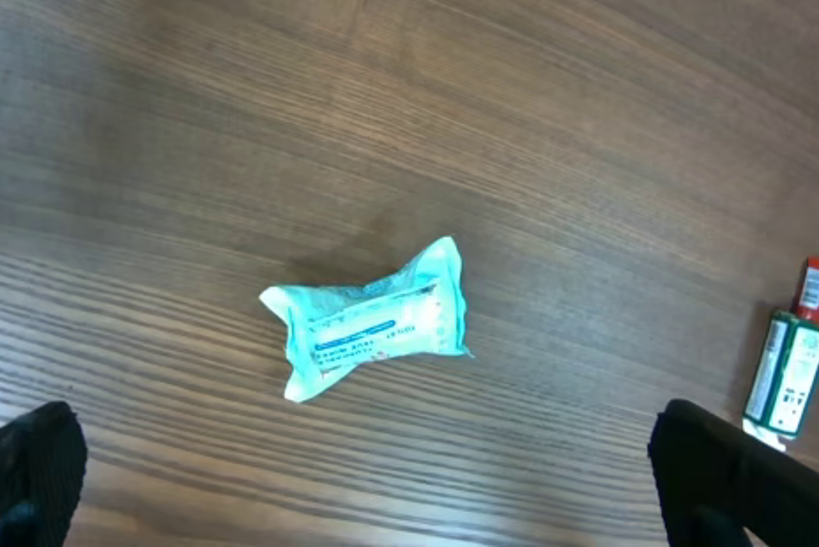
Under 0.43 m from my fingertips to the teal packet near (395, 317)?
yes

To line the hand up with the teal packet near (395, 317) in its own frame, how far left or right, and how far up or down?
right: 0.014 m; down: 0.122 m

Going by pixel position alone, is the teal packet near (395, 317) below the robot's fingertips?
no

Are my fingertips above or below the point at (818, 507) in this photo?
above

